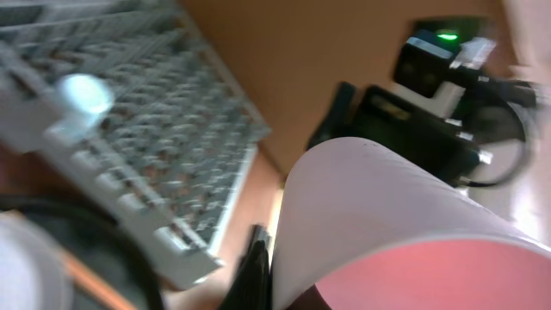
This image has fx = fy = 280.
### Tell me the distance from the viewpoint to pixel column 103, row 162. Report lengths in mm. No need to be exact. Format: JSON
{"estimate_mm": 368}

### what is the distance from camera to pixel column 250, row 227 minus the distance to pixel column 31, row 121
Report lengths in mm. No need to be exact. Format: JSON
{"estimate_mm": 378}

### Which one's nearer, pixel column 171, row 110 or pixel column 195, row 35? Format: JSON
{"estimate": "pixel column 171, row 110"}

### Distance, pixel column 250, row 227 to pixel column 103, row 162? Report lengths in mm. No need to be exact. Format: JSON
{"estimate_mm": 422}

### camera to pixel column 35, row 292 distance pls
Report lengths in mm. No need to be exact. Format: JSON
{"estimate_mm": 311}

